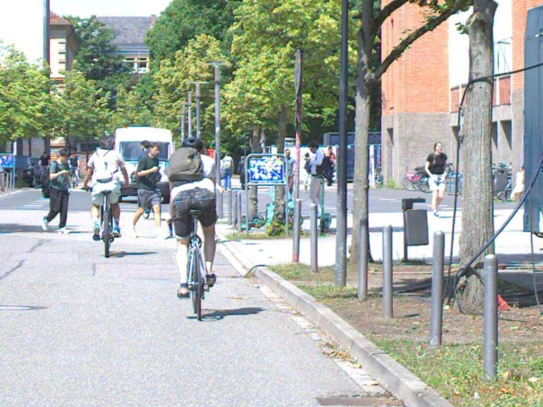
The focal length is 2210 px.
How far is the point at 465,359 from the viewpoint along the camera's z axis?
50.2 feet

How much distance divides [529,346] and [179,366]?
2.53 meters

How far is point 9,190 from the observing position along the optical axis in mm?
45395

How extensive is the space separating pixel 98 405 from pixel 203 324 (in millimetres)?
6446

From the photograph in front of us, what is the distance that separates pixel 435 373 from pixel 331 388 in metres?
0.74

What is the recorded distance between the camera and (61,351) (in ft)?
55.9

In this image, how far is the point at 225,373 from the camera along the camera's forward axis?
1557cm

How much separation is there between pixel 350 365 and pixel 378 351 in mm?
240

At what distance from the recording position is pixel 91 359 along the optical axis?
16452 millimetres

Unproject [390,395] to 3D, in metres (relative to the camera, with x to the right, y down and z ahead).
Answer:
(0.77, 1.23, 14.34)

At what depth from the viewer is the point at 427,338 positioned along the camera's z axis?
56.5ft

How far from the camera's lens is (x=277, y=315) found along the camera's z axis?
2108cm

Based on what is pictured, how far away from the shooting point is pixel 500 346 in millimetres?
16132

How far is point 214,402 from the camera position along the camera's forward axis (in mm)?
13727

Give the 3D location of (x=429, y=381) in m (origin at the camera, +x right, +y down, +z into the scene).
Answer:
(1.00, 1.12, 14.08)

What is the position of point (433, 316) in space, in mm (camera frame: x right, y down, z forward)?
(1386, 964, 19007)
